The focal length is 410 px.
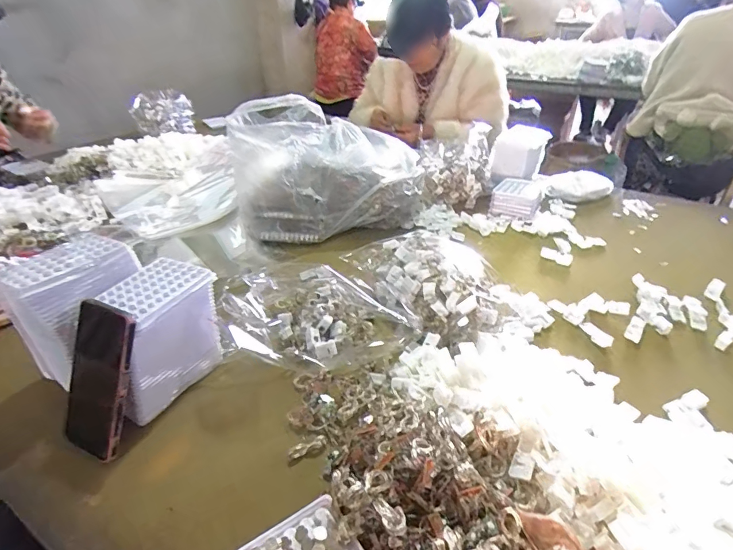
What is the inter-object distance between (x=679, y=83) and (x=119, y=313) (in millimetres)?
2257

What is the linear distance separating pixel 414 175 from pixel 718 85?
5.303 ft

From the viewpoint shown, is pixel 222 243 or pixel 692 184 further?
pixel 692 184

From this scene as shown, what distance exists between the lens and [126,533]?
390 mm

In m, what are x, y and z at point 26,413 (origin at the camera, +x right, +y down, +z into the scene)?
(-0.413, 0.169, 0.504)

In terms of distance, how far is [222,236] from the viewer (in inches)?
34.91

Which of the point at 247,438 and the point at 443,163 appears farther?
the point at 443,163

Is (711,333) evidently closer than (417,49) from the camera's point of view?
Yes

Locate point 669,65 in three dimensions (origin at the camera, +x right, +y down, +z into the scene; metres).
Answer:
(1.335, -0.922, 1.828)

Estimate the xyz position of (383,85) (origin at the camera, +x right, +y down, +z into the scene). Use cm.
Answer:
(5.8, -65.1, 142.8)

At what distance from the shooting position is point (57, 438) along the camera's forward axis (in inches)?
18.50

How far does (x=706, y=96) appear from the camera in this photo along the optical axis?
1.702 meters

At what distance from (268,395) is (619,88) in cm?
272.1

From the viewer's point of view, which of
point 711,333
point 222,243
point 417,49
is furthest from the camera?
point 417,49

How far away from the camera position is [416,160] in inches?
36.34

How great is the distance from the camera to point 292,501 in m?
0.419

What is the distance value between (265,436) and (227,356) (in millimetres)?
146

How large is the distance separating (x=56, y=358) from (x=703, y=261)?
1048 mm

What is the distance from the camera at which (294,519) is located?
378mm

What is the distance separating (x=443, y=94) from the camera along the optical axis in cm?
137.4

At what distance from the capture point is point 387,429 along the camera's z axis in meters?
0.438

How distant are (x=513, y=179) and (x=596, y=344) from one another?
0.515 metres

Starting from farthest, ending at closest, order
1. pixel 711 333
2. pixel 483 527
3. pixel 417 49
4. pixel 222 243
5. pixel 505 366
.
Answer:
pixel 417 49, pixel 222 243, pixel 711 333, pixel 505 366, pixel 483 527
